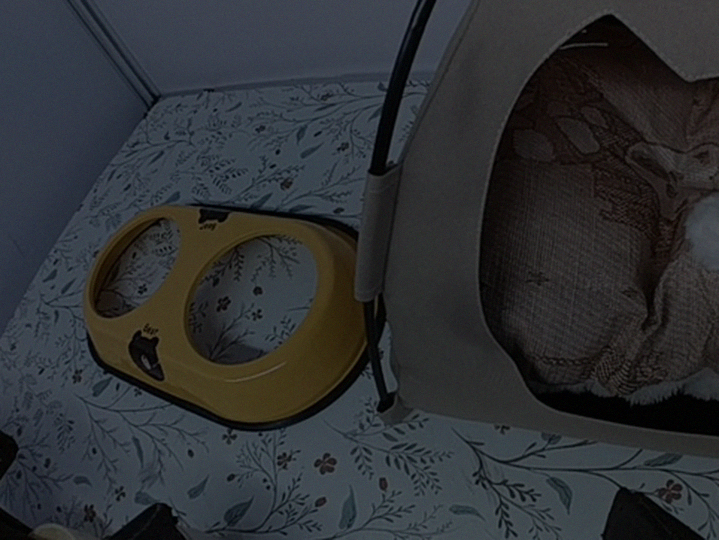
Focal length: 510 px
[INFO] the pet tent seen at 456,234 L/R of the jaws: Right.
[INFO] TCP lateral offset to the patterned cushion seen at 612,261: Right 4.8in.
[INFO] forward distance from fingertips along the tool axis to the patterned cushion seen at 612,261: 6.9in.
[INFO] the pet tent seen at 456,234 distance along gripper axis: 5.9in.
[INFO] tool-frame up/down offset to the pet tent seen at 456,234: Up 0.3in.
